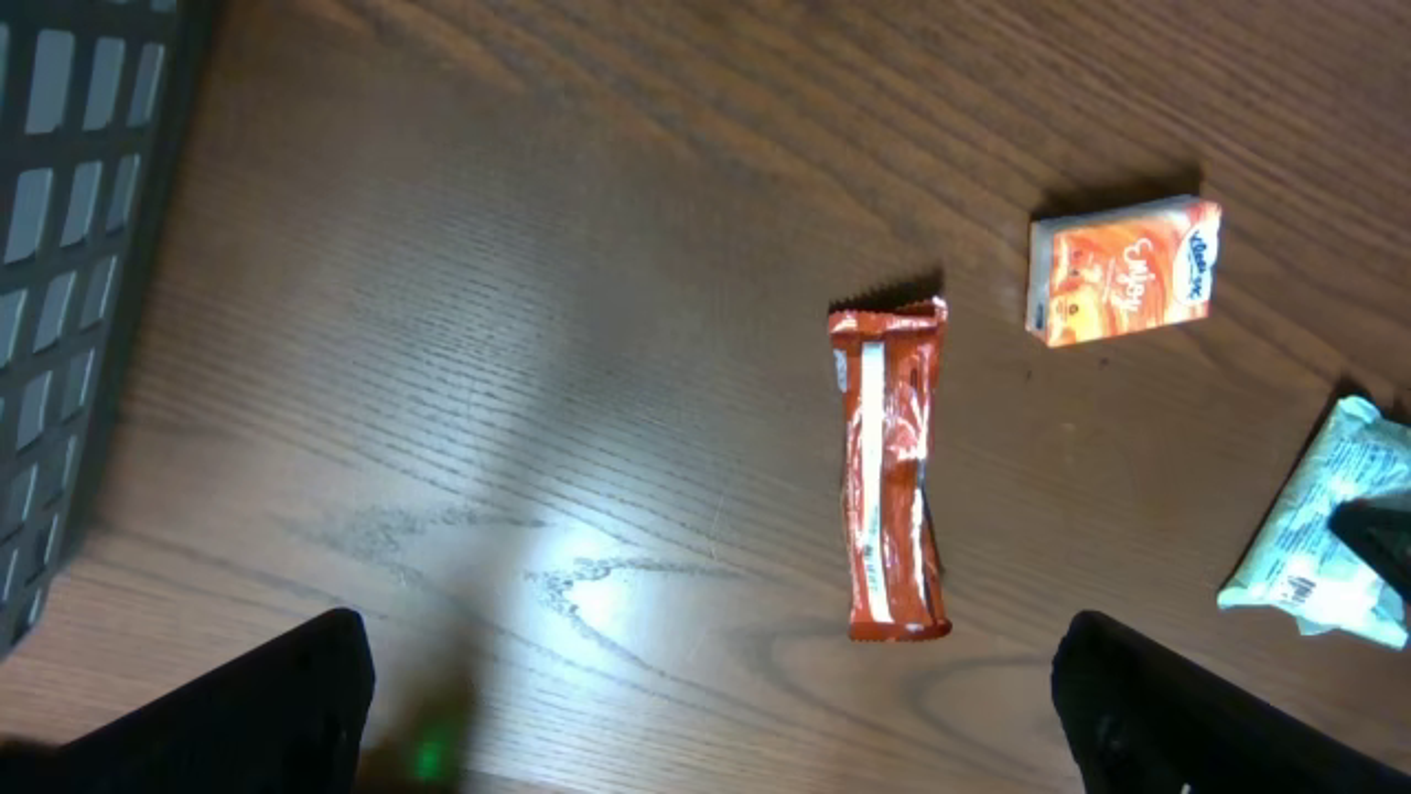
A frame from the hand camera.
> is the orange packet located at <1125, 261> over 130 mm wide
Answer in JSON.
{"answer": false}
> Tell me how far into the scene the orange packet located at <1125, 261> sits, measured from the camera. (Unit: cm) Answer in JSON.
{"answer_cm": 30}
